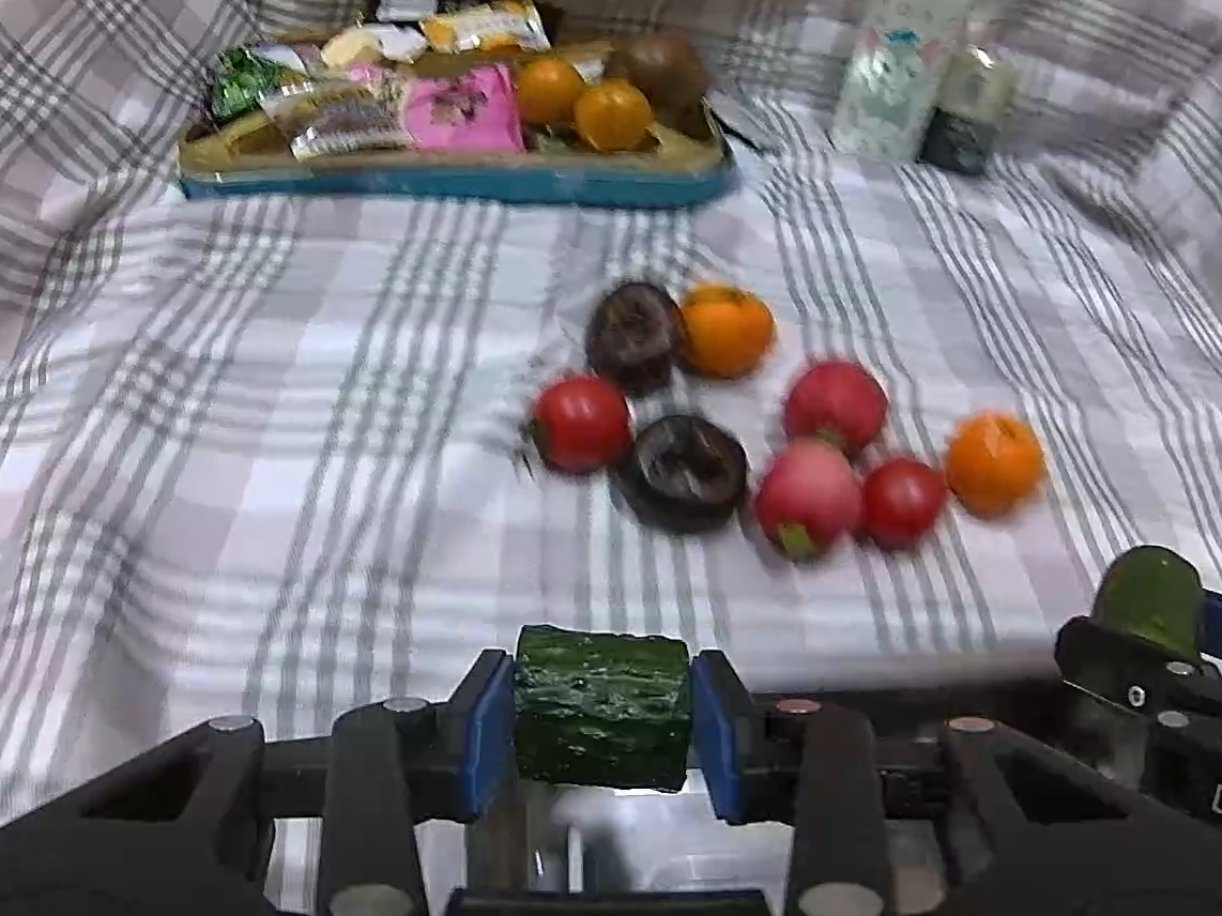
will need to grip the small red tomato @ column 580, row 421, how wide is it 34 millimeters
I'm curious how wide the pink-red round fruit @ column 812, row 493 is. 36 millimeters
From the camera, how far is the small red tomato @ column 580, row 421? 264 millimeters
